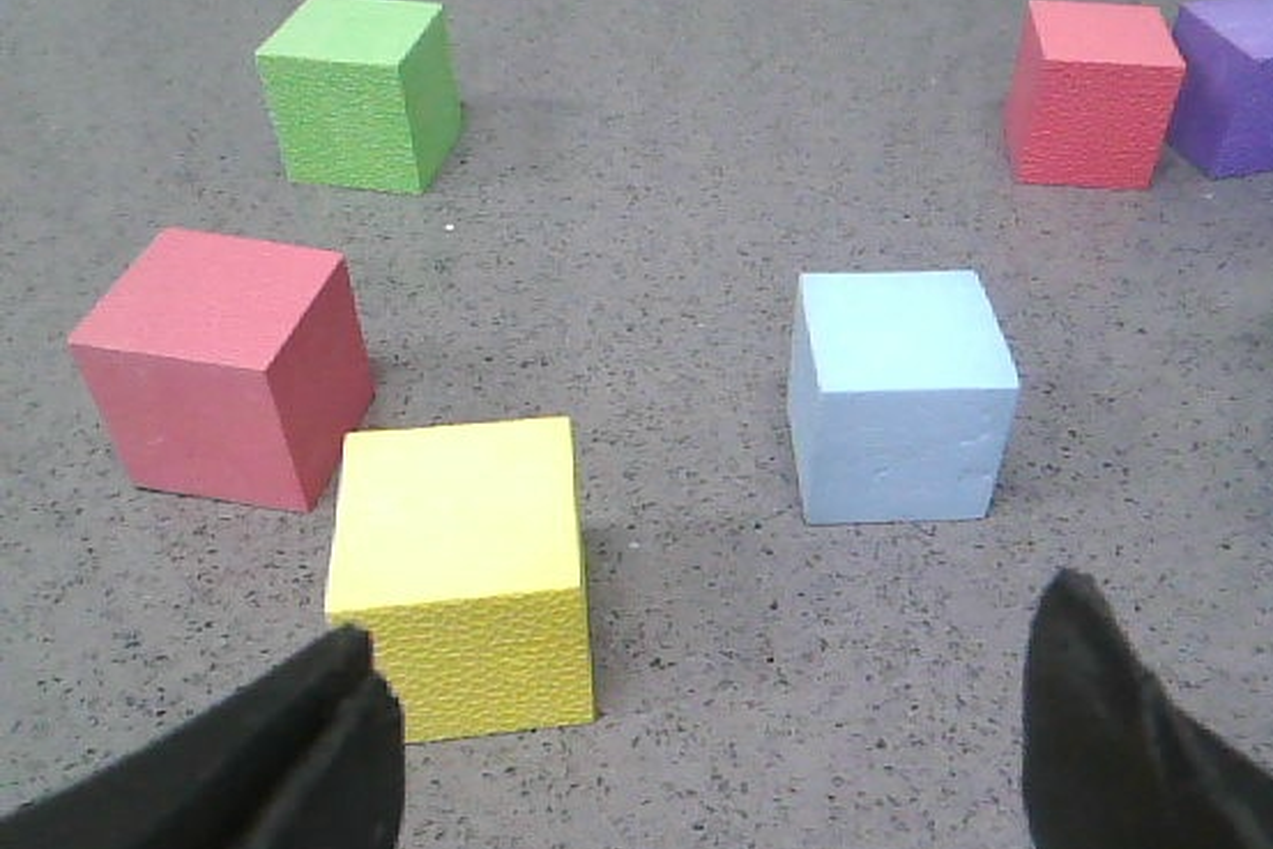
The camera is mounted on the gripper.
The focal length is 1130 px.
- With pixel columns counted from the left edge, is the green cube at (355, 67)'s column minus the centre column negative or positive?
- negative
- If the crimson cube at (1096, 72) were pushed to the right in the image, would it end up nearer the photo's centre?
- no
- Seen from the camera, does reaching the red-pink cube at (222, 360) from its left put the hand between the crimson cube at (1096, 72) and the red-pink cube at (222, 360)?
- no
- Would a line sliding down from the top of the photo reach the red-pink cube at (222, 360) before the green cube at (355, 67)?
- no
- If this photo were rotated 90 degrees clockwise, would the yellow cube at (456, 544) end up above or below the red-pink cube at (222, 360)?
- below
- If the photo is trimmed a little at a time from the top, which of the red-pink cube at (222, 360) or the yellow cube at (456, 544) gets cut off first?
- the red-pink cube
